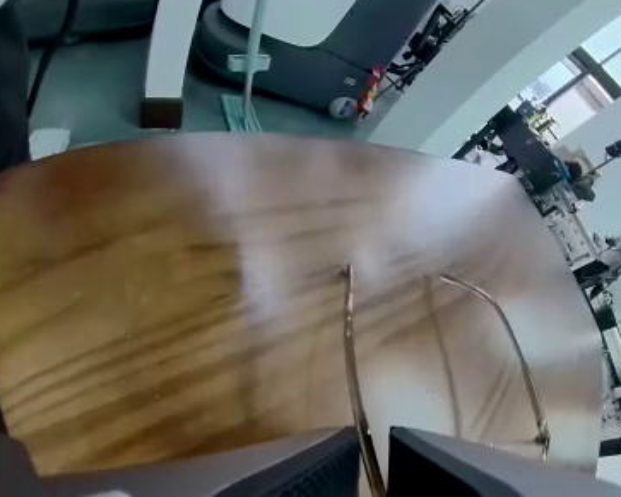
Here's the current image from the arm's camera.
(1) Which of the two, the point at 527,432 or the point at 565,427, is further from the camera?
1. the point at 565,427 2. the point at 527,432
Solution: 1. the point at 565,427
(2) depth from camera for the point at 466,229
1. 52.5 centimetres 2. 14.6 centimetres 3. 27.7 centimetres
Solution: 3. 27.7 centimetres
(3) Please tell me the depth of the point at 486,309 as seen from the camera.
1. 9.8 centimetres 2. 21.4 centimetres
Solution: 2. 21.4 centimetres
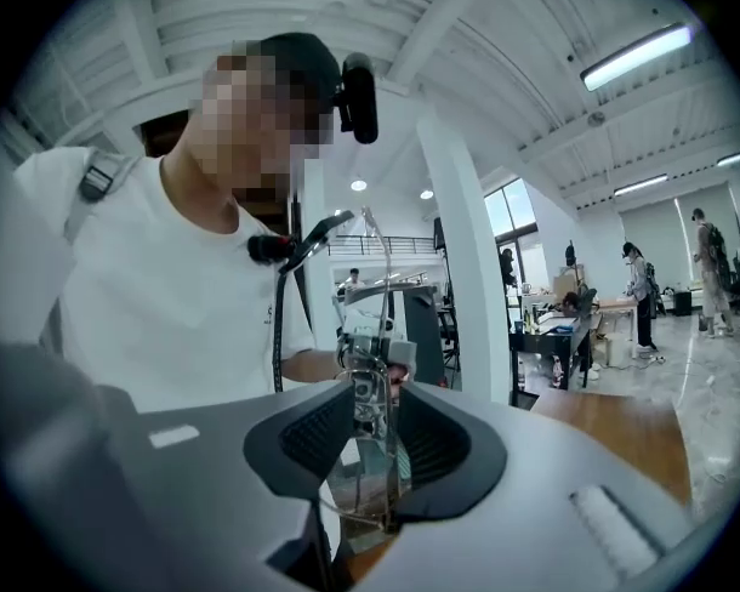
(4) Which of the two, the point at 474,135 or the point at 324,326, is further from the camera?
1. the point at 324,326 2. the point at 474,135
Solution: 2. the point at 474,135
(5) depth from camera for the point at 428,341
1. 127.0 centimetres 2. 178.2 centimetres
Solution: 1. 127.0 centimetres
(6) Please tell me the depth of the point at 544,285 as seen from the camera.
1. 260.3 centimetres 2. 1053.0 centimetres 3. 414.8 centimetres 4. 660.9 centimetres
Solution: 3. 414.8 centimetres
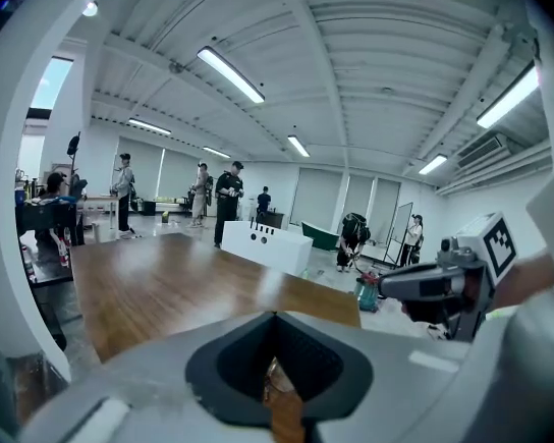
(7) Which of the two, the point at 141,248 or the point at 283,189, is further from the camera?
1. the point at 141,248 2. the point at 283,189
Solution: 2. the point at 283,189
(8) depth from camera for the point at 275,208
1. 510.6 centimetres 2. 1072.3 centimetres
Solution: 1. 510.6 centimetres
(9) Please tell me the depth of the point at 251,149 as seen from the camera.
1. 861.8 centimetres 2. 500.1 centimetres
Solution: 2. 500.1 centimetres
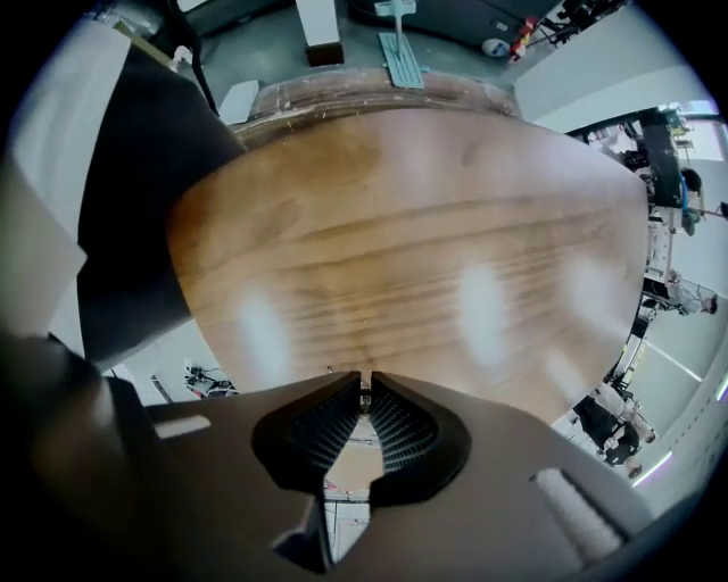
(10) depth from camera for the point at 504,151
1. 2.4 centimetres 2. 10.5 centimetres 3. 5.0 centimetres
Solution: 2. 10.5 centimetres
